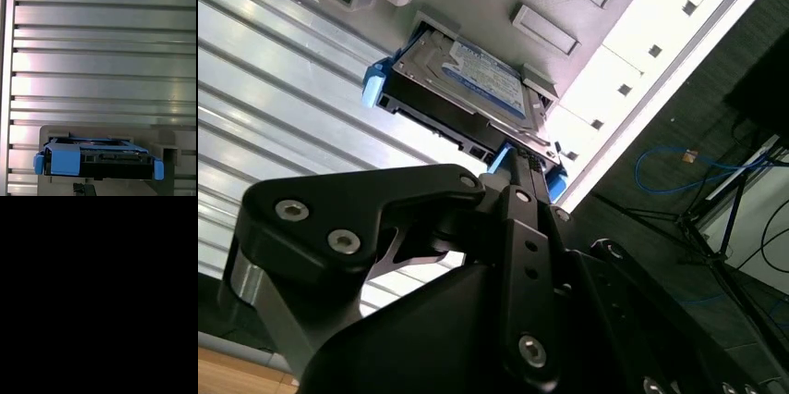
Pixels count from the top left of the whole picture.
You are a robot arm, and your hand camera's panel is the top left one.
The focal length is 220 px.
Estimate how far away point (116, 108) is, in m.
0.357
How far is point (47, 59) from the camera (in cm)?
36.0
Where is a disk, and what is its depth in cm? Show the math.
Pixel: (98, 159)
Edges: (37, 153), (163, 162)
Span in the image = √((163 - 37)² + (162 - 153)²) = 126 px
Physical span ≈ 11.4 cm
Depth = focal length × physical span / span in the image = 220 × 11.4 / 126 = 19.9 cm
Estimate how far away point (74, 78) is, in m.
0.359
